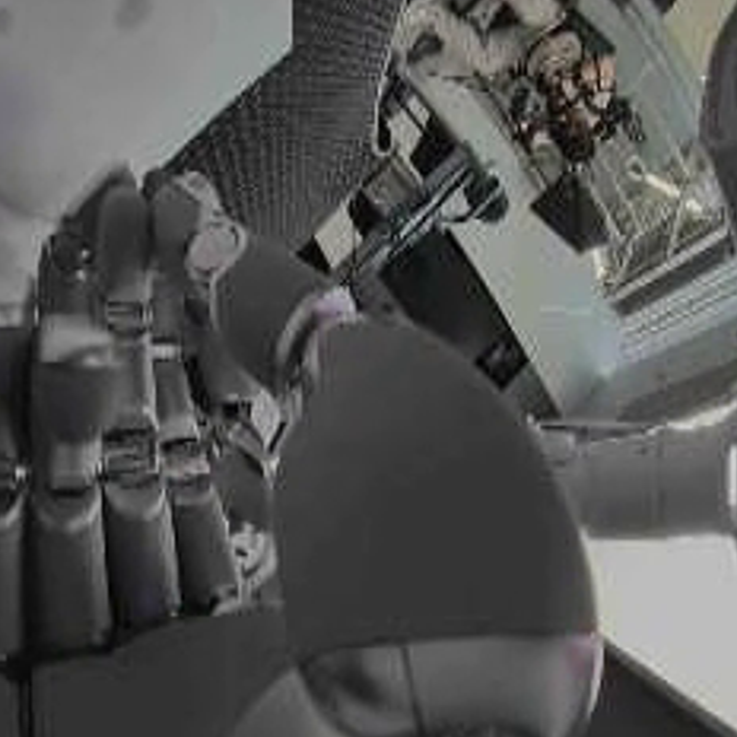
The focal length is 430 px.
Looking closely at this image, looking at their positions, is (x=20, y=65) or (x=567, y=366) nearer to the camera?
(x=20, y=65)

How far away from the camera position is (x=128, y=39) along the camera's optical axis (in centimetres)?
12.6

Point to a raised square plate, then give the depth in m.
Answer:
(55, 30), 0.096 m

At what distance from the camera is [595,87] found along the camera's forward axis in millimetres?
2323

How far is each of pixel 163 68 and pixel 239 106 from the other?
0.090m

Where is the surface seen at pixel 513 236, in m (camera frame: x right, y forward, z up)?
(1.061, 3.017, 0.738)

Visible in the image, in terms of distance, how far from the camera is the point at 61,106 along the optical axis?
0.396 ft

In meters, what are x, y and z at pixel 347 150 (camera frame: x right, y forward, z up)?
(-0.017, 0.469, 0.199)

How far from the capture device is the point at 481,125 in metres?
2.921

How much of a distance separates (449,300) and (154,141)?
1198mm

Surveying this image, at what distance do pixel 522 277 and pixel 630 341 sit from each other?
3.049 feet

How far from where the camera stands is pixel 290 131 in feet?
1.069

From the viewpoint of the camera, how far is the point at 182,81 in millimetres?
172

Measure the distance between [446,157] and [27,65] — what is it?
1.350 m

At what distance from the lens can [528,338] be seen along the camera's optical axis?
3016 millimetres

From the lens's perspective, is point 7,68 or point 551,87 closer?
point 7,68

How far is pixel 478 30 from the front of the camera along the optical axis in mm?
2325
